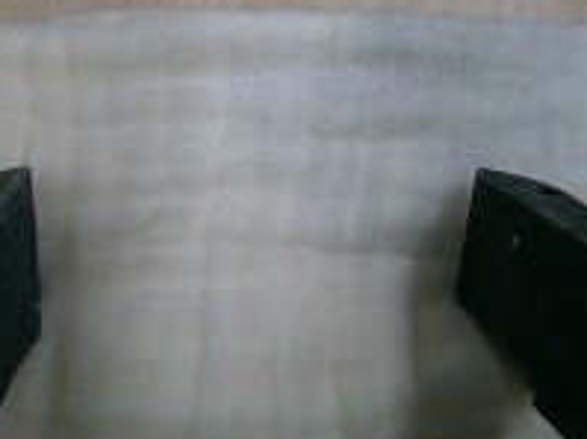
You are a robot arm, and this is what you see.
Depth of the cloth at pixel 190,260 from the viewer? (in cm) 11.0 cm
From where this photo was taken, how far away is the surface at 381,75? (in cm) 12.5 cm
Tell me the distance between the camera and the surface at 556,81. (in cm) 13.0 cm
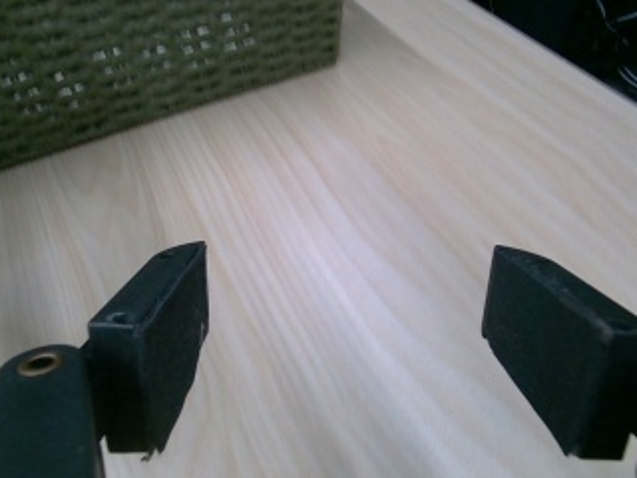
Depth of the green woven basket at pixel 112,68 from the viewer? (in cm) 26.0 cm
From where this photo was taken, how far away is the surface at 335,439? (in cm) 18.2 cm
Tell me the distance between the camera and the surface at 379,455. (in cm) 17.9 cm
